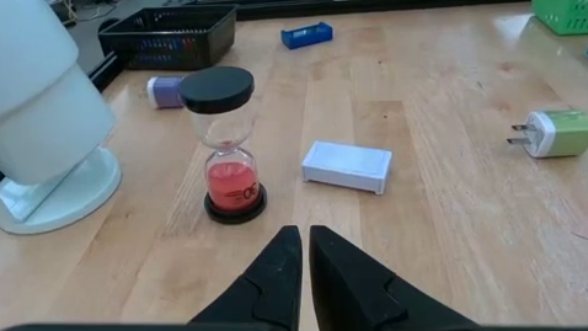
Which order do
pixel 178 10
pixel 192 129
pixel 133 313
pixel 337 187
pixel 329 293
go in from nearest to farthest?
pixel 329 293
pixel 133 313
pixel 337 187
pixel 192 129
pixel 178 10

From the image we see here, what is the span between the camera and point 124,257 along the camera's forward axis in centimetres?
25.7

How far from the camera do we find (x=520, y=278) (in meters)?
0.228

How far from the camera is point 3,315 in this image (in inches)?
8.87

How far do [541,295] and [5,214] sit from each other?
1.119 feet

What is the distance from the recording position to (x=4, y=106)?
225mm

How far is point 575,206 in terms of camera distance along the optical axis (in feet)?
0.884

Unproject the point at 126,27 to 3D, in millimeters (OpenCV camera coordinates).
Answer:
(-232, -190, 533)

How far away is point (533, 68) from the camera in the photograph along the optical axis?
0.430 metres

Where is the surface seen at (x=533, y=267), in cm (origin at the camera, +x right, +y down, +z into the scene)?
(13.5, 5.8, 23.4)

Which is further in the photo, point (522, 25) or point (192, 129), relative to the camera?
point (522, 25)

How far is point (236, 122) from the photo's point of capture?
24.2 cm

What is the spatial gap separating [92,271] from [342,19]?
49.8cm

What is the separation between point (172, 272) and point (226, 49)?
1.190 feet

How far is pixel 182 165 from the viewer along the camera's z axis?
336 millimetres

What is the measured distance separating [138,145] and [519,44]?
43.7 cm

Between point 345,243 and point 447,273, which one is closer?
point 345,243

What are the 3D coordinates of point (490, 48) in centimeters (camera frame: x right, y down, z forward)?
(22.4, -13.4, 47.5)

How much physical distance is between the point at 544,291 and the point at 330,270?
0.192m

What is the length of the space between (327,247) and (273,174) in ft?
0.754

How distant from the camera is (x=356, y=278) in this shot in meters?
0.074

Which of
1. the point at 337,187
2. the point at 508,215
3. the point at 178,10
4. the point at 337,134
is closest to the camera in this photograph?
the point at 508,215
